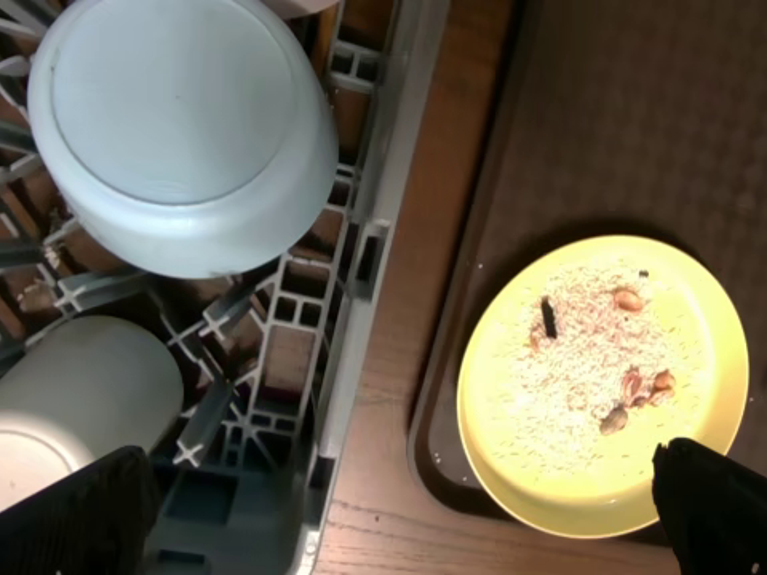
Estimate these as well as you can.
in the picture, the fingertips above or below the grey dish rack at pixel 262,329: below
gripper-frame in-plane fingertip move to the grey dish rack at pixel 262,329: 2.8 in left, 2.8 in down
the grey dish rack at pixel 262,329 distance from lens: 11.0 in
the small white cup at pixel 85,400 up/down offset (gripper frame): 2.2 in down
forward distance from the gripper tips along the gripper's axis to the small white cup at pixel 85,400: 3.6 in
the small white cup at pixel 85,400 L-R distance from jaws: 4.8 in left
